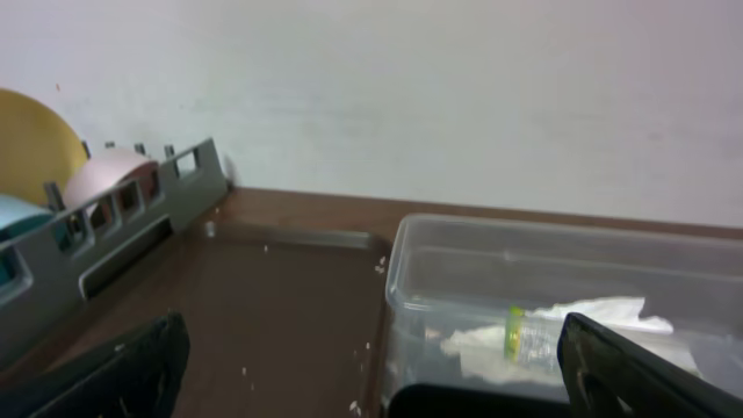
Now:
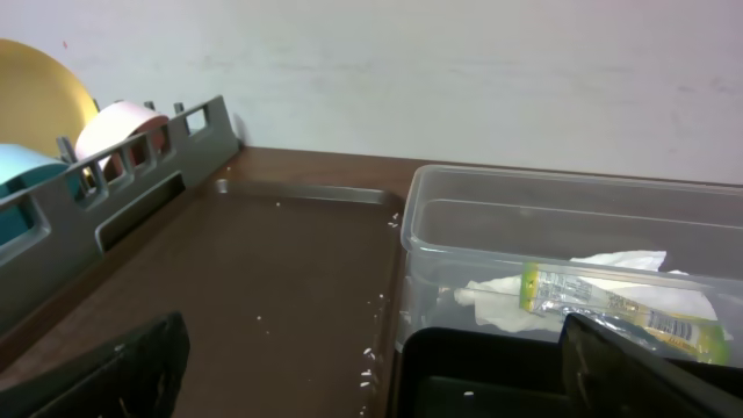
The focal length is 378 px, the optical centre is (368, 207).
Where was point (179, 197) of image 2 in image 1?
[166, 242]
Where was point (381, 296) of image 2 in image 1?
[367, 346]
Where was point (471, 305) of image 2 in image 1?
[457, 357]
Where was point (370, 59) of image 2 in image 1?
[358, 105]
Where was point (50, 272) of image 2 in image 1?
[29, 325]
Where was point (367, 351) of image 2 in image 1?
[353, 405]
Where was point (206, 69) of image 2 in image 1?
[197, 112]
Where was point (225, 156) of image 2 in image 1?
[214, 197]
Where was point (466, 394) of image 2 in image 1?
out of view
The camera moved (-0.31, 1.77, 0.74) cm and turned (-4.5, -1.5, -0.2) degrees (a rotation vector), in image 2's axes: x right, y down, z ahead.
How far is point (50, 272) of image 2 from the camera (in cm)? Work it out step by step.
Same point in image 1: (29, 325)
Lens distortion: small
With the camera's turn undone = (29, 325) rotated by (4.5, 1.5, 0.2) degrees = (53, 290)
Parallax in y = 290 - 272 = 18 px
Pixels from centre = 290 - 207 = 83 px
Depth = (focal length * move down - pixels from centre * move ahead) / parallax = (378 * 1.77 - 83 * 0.74) / 18 = (669.06 - 61.42) / 18 = 607.64 / 18 = 33.8 cm
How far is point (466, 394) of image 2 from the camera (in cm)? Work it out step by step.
Same point in image 1: out of view, so can't triangulate
Depth ≈ 25.7 cm
